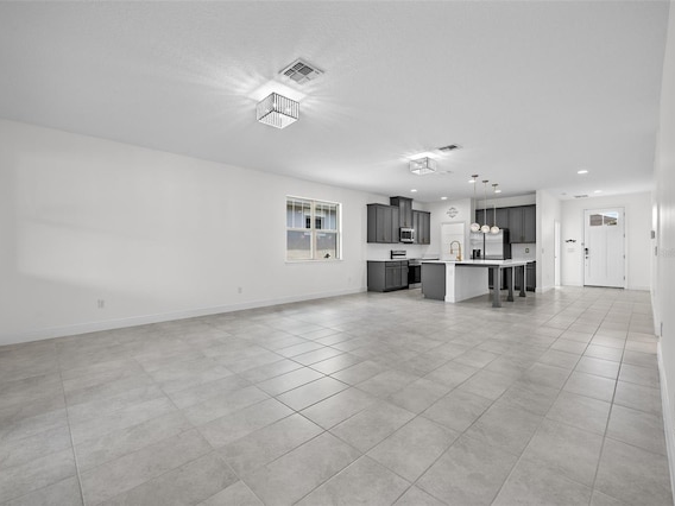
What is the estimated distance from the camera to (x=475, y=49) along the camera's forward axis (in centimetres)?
261

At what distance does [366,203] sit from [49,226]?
22.4 ft

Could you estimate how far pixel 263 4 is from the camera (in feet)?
6.89

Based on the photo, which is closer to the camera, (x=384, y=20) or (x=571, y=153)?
(x=384, y=20)

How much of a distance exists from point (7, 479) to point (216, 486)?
1.10 meters

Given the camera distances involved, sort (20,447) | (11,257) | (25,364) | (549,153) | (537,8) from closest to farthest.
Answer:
(20,447), (537,8), (25,364), (11,257), (549,153)

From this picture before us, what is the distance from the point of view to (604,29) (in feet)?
7.97

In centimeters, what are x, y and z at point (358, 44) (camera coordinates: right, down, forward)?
(15, -160, 252)

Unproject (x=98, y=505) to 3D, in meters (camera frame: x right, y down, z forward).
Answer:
(-1.10, 1.15, 1.43)

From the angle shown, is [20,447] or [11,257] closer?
[20,447]

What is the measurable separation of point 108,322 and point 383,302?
500 centimetres

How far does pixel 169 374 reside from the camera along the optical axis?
116 inches

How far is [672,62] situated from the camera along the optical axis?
2121 millimetres

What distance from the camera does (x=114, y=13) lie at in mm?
2153

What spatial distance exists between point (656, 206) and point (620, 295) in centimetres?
528

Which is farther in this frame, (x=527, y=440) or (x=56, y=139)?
(x=56, y=139)

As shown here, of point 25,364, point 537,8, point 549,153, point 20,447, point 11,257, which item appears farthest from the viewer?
point 549,153

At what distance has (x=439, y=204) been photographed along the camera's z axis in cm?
1098

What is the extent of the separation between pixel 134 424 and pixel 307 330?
2.66 m

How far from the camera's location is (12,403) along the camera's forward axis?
2.37 m

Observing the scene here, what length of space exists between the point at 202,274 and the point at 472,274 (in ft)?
19.8

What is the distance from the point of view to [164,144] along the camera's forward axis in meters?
4.78

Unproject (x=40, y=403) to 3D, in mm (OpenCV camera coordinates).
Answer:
(-2282, 1155, 2388)
